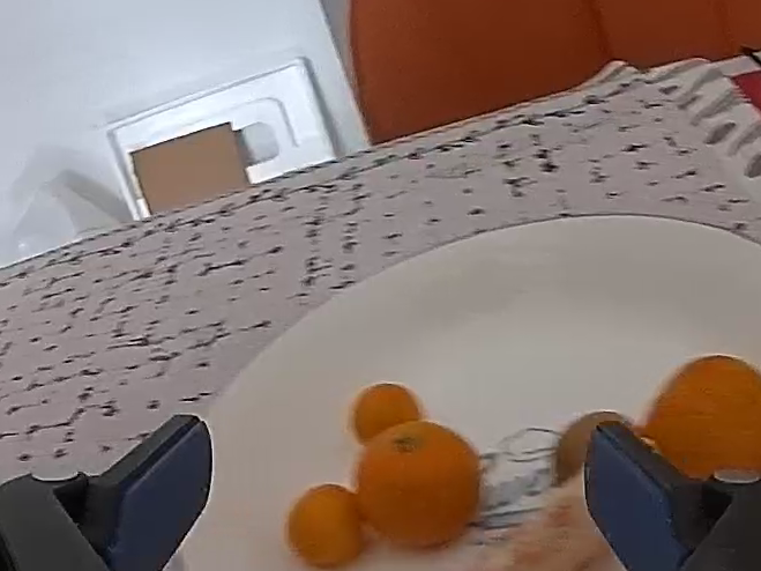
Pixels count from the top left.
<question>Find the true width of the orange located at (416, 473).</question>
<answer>About 3.6 cm</answer>
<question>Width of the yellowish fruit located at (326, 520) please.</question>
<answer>About 2.3 cm</answer>
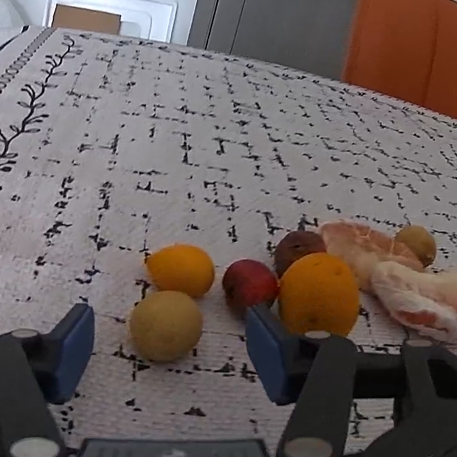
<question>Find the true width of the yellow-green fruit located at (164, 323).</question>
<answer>About 2.6 cm</answer>
